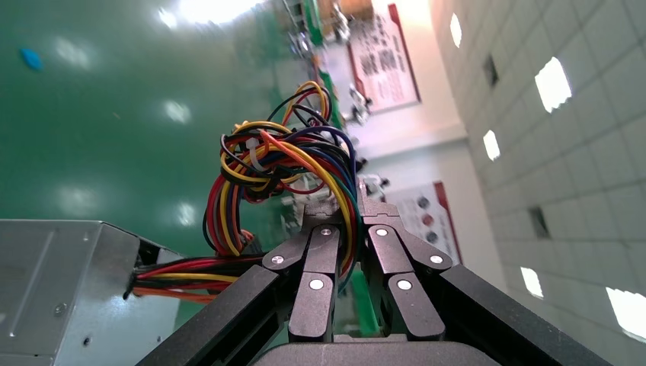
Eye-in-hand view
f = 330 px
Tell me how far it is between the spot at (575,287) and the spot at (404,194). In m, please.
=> 3.52 m
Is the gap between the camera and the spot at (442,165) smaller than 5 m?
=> no
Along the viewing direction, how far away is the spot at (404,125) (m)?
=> 7.23 m
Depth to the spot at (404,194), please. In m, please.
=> 7.47 m
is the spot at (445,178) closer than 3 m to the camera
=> no
